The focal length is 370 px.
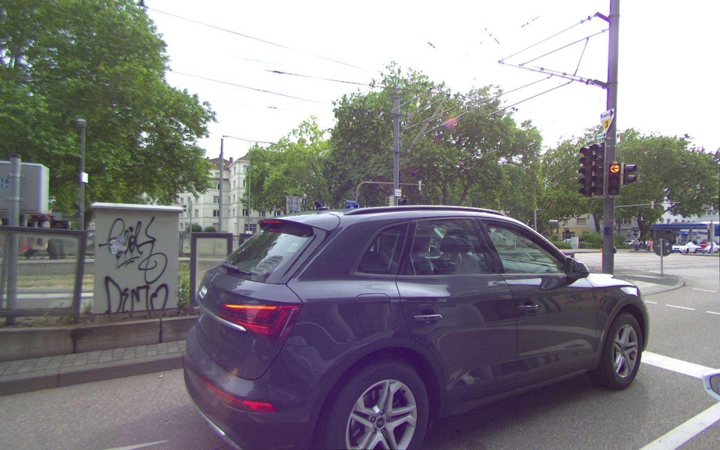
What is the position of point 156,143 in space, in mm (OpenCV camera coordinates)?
(-17574, -6913, 31519)

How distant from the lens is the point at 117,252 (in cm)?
400

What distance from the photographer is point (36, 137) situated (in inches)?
826

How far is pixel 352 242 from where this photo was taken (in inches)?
88.7

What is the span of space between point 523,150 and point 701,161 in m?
39.3

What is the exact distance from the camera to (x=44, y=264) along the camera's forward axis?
1039 centimetres

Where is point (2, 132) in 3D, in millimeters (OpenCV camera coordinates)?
(-20175, -5088, 20665)

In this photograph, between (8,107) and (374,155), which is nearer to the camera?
(8,107)

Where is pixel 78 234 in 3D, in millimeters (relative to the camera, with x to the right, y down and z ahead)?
(-2943, 65, 3827)

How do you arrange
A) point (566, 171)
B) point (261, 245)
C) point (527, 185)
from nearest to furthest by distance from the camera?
point (261, 245) → point (527, 185) → point (566, 171)

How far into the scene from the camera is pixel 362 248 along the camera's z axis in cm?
224

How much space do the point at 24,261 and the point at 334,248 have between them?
12134 millimetres

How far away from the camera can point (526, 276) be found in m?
2.90

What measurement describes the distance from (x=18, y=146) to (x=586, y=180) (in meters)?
35.1

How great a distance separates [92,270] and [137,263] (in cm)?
41

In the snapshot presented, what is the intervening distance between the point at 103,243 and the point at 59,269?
8822 millimetres

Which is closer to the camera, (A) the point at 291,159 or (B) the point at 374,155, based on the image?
(B) the point at 374,155

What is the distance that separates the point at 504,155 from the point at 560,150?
38.0m

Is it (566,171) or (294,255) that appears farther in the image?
(566,171)

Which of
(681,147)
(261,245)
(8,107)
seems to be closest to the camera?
(261,245)

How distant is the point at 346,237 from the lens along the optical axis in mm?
2225

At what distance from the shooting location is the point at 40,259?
10.3 m

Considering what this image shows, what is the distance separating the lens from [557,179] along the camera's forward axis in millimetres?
74992
